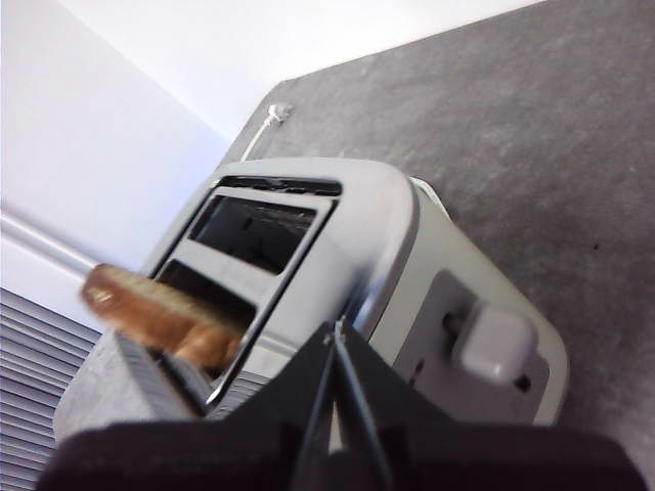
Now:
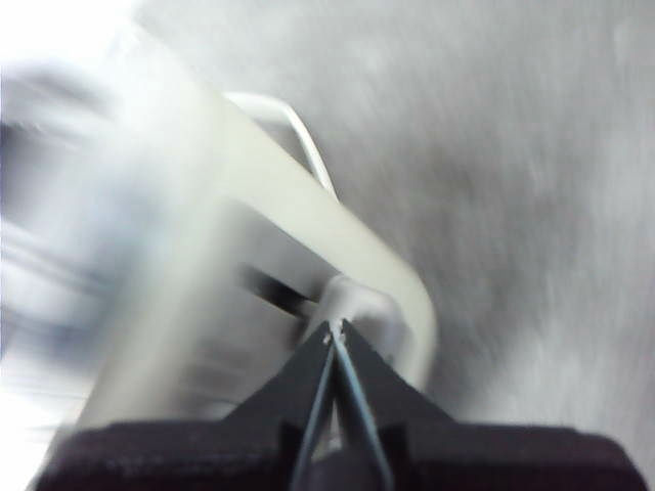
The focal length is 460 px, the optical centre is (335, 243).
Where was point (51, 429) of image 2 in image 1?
hidden
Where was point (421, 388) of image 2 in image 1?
[557, 420]
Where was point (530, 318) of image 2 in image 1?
out of view
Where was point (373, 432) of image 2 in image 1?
on the gripper
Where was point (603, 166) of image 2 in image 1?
out of view
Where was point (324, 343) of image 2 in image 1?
on the gripper
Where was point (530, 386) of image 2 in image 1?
out of view
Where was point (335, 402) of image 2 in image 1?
on the gripper
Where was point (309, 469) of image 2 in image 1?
on the gripper
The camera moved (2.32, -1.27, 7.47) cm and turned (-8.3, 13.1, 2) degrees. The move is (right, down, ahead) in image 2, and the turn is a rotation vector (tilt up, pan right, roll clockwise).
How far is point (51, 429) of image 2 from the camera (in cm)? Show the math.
Match in image 1: hidden, so can't triangulate
Depth by eye ≈ 14.4 cm
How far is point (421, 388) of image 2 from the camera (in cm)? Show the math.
Match in image 1: (557, 420)
Lens distortion: small
With the camera's turn undone = (557, 420) rotated by (8.3, -13.1, -2) degrees = (436, 331)
Disparity in y = 331 - 388 = -57 px
Pixels from centre = 331 - 243 = 88 px
Depth = (focal length × move down - pixels from centre × move ahead) / disparity = (460 × (-1.27) - 88 × 7.47) / (-57) = (-584.2 - 657.36) / (-57) = -1241.56 / (-57) = 21.8 cm
